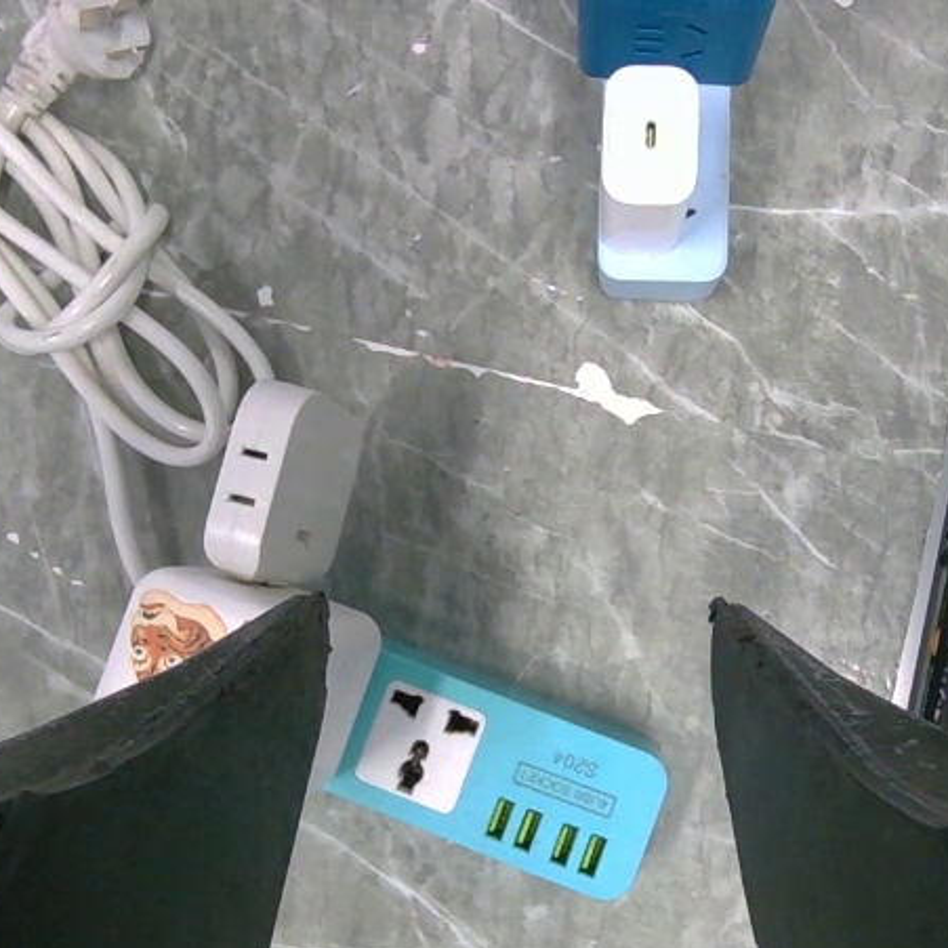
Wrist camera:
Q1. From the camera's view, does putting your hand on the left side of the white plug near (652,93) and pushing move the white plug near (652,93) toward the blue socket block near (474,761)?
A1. No

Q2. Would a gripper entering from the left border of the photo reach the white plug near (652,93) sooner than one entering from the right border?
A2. No

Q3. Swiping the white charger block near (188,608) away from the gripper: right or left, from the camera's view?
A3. Left

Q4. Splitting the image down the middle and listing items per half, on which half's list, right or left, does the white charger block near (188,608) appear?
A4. Left

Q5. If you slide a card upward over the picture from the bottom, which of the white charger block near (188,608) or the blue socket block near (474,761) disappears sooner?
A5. The blue socket block

